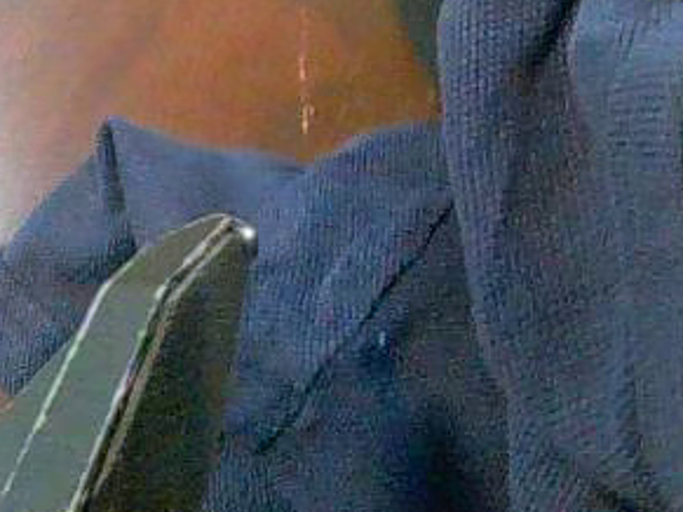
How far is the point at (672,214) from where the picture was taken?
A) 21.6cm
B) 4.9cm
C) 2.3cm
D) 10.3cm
D
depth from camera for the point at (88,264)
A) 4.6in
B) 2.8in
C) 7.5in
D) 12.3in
C
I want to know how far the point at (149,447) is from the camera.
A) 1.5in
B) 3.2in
B
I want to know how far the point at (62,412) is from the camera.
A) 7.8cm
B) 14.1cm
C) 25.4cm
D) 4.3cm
A
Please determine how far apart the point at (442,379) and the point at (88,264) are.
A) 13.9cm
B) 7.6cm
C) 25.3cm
B
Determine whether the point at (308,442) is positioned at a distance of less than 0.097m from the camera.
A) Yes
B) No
B
